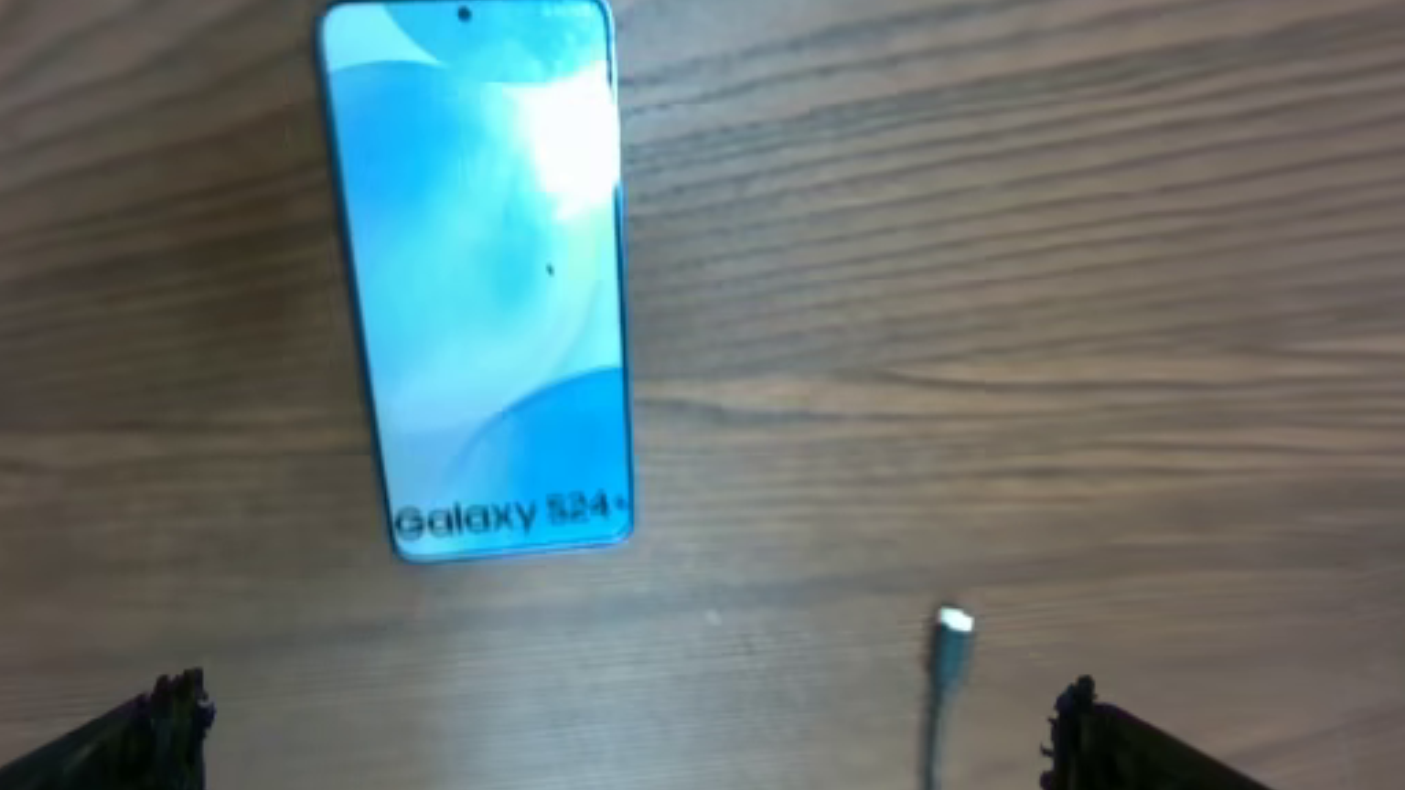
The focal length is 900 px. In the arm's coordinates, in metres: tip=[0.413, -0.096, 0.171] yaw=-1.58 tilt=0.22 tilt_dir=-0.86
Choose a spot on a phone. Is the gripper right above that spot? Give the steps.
Phone: pixel (476, 275)
Going straight down, the gripper lands at: (536, 359)
Offset right in the image ≈ -0.016 m
Offset up in the image ≈ 0.024 m
Image right, in the arm's axes = (cos(yaw), sin(yaw)) = (cos(-1.58), sin(-1.58)) = (-0.009, -1.000)
Image up, in the arm's axes = (-sin(yaw), cos(yaw)) = (1.000, -0.009)
Move = offset right * image right + offset up * image up = -0.016 * (-0.009, -1.000) + 0.024 * (1.000, -0.009) = (0.024, 0.016) m
Target = tip + move = (0.413, -0.096) + (0.024, 0.016) = (0.437, -0.080) m
Distance to move = sqrt(0.024^2 + 0.016^2) = 0.029 m
Lined up (within 0.02 m)? 0.029 >= 0.02, so no
